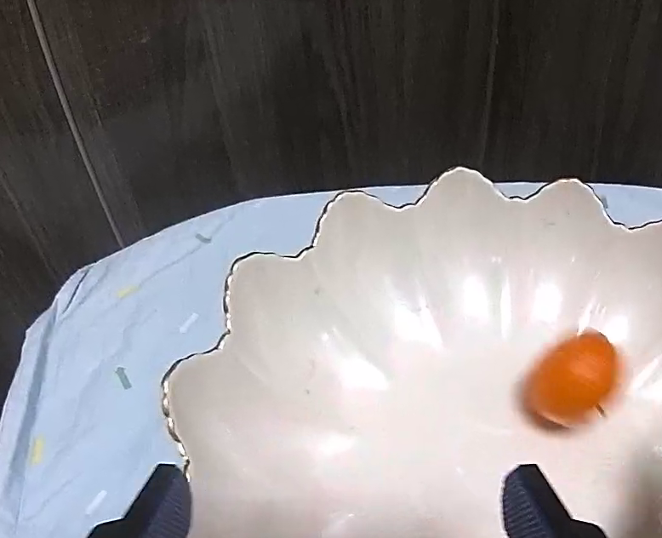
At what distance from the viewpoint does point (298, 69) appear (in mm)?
409

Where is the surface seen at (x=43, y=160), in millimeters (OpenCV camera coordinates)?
(-195, -79, 316)

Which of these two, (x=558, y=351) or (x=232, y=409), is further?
(x=558, y=351)

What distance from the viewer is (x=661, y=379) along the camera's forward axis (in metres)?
0.227

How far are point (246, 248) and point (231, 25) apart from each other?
16.9 cm

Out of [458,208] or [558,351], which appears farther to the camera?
[458,208]

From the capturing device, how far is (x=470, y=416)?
0.235m

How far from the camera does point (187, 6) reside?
0.320 m

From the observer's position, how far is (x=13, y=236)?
327 millimetres

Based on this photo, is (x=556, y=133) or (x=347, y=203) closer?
(x=347, y=203)

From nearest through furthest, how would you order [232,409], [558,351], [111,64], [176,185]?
[232,409] < [558,351] < [111,64] < [176,185]

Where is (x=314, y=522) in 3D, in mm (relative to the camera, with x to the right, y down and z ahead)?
(-7, 104, 198)

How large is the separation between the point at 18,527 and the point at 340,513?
159 mm

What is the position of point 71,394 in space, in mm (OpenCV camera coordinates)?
(-143, 65, 257)

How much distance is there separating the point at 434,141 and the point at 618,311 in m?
0.362

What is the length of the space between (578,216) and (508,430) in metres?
0.116

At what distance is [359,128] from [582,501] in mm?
386

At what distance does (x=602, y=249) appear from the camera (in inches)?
9.79

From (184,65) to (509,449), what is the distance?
321mm

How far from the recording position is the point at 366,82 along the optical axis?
1.511 ft

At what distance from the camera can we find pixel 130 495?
0.713 feet

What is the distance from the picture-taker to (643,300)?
239mm

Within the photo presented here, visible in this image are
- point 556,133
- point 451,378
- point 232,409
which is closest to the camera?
point 232,409
